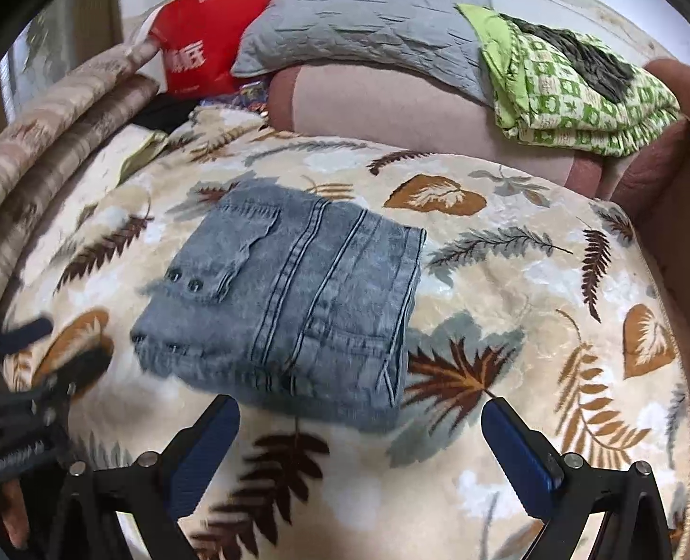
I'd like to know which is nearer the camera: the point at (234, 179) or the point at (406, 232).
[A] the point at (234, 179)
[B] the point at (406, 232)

B

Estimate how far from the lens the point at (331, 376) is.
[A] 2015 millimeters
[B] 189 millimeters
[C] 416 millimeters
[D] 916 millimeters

B

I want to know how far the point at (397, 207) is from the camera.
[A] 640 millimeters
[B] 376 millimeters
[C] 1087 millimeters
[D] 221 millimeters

B

